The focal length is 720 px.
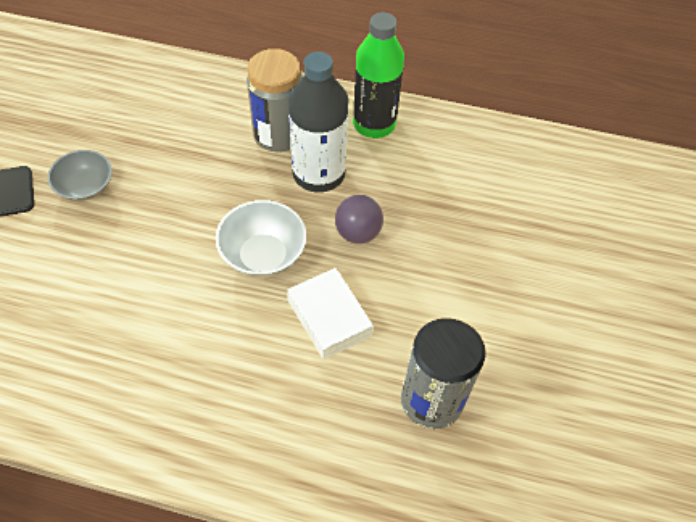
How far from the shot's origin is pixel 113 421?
0.721 m

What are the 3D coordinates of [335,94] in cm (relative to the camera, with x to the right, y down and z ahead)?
(-1.4, -17.9, 79.9)

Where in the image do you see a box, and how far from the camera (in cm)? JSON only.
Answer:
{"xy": [329, 313], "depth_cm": 77.2}

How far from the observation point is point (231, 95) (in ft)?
3.242

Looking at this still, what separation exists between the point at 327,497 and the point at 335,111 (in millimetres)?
411

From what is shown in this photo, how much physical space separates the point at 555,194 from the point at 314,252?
31.0 cm

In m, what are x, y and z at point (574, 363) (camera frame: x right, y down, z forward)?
(0.246, 0.112, 0.776)

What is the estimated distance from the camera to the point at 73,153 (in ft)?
2.929

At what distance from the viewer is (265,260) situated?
32.88 inches

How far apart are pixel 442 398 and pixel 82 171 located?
53.8cm

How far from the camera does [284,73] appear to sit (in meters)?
0.851

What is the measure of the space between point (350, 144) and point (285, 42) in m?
1.563

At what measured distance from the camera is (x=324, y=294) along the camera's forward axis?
0.786 m

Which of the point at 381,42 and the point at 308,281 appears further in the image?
the point at 381,42

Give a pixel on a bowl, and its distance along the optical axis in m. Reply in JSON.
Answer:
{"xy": [79, 174], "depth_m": 0.899}

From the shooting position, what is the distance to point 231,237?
837mm

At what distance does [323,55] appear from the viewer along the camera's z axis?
78.3 cm
